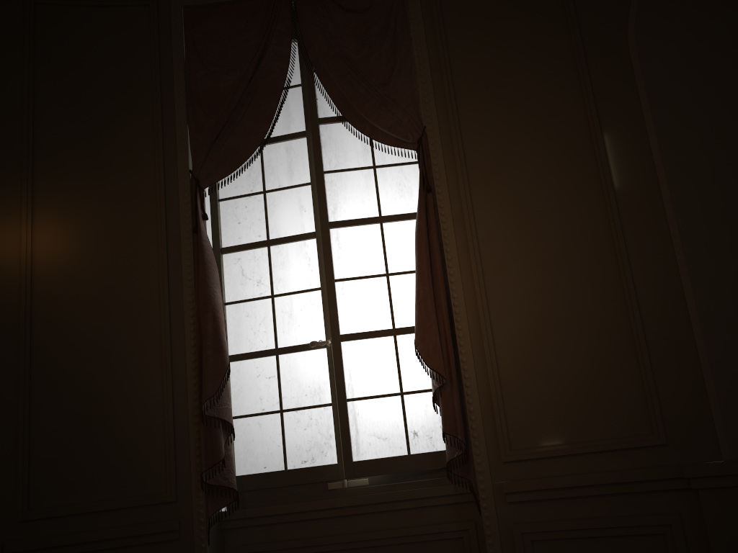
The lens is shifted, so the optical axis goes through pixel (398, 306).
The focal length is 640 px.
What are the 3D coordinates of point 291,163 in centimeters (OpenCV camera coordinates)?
(-61, -82, 367)

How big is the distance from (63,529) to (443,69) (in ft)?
9.49

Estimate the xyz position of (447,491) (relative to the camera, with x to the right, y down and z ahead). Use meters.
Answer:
(0.24, 0.90, 3.11)

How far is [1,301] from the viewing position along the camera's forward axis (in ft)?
10.3

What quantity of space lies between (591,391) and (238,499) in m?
1.76

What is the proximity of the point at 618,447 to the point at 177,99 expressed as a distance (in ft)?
9.53

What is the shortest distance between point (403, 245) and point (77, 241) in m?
1.69

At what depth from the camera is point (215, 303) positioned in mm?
3190

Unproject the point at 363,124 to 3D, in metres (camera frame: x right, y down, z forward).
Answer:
(-0.19, -0.98, 3.43)

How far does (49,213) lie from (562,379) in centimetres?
270

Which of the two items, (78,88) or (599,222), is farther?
(78,88)

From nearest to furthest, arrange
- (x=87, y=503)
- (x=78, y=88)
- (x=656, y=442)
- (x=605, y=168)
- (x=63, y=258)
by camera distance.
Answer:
(x=656, y=442) < (x=605, y=168) < (x=87, y=503) < (x=63, y=258) < (x=78, y=88)

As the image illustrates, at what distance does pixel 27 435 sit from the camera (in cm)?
301

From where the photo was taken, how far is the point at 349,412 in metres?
3.21

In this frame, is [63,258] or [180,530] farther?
[63,258]

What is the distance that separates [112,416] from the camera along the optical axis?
3.12 metres

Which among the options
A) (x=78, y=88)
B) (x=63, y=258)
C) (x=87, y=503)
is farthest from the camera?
(x=78, y=88)

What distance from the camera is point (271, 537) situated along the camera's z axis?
3247 millimetres

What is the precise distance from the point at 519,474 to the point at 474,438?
0.83ft

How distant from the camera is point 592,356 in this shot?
275cm

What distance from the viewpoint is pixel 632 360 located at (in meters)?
2.66

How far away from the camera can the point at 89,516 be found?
300 centimetres

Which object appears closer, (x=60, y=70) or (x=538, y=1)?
(x=538, y=1)
